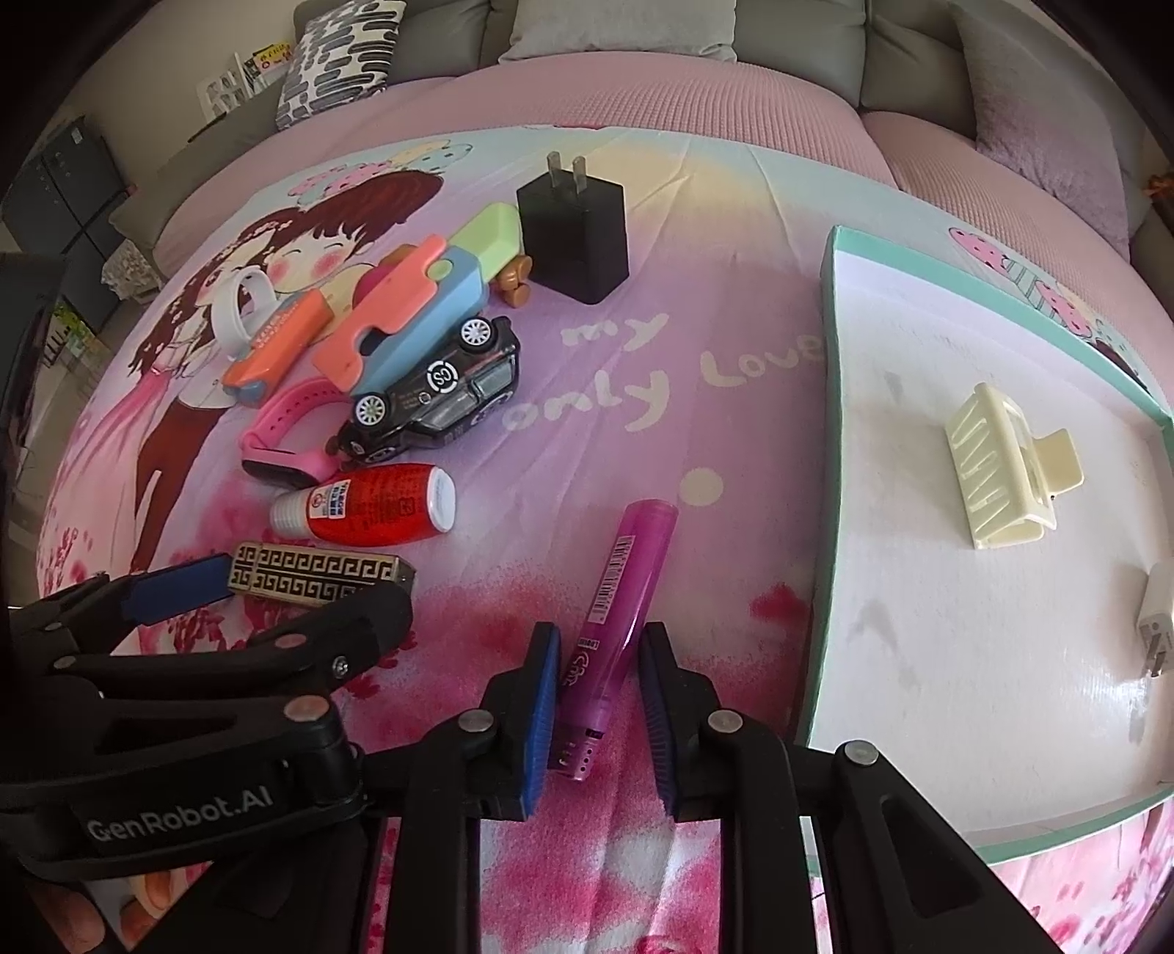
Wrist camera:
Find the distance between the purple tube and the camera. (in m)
0.113 metres
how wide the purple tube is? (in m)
0.015 metres
